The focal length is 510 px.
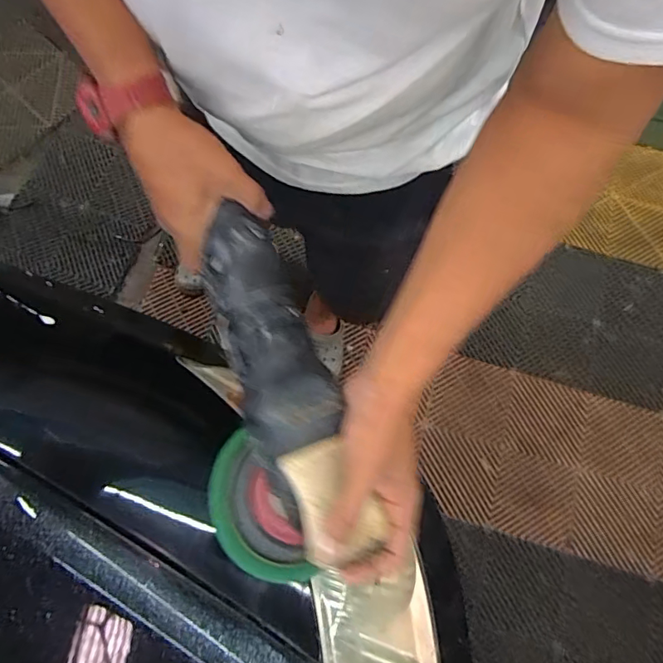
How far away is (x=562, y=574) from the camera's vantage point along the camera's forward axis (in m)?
1.286

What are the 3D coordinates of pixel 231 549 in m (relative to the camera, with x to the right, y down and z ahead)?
(-0.091, 0.196, 0.464)

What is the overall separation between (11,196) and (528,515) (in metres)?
1.649

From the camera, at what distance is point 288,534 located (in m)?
0.465

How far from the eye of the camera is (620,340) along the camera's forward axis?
1.442m

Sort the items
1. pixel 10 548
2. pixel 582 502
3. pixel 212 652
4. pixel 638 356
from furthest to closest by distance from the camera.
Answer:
pixel 638 356 → pixel 582 502 → pixel 212 652 → pixel 10 548

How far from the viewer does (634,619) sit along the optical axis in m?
1.329

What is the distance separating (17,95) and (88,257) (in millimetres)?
624

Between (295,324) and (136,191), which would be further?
(136,191)

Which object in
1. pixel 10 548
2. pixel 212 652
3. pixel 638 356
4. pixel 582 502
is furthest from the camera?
pixel 638 356

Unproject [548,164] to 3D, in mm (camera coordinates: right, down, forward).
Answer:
(136, -106, 318)

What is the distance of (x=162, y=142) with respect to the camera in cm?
39.7

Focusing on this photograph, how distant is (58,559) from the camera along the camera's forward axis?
0.398 metres

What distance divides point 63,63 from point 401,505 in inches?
69.43

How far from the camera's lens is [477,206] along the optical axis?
1.165 ft

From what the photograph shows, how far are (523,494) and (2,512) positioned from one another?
119.8 cm

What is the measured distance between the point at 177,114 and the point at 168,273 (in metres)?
1.050

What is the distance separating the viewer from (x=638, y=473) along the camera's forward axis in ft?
4.381

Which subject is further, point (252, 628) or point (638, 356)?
point (638, 356)

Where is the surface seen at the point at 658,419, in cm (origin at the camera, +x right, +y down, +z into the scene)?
(86.4, 23.0, 137.7)

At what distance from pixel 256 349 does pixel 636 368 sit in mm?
1362

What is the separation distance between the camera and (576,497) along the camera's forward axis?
1302mm

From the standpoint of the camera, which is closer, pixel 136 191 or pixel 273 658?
pixel 273 658
